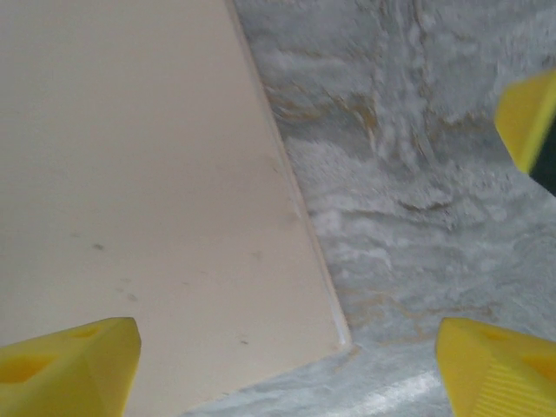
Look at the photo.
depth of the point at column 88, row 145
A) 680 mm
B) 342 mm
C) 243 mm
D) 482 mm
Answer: C
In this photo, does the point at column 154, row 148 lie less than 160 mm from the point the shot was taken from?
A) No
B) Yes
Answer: A
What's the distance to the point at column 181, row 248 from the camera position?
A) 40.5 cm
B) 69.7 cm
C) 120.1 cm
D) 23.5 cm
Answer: D
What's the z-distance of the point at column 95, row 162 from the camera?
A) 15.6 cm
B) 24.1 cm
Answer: B
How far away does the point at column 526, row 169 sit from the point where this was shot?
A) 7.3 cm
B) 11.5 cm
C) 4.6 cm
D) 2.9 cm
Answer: B
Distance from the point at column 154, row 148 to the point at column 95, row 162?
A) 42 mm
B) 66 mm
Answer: A
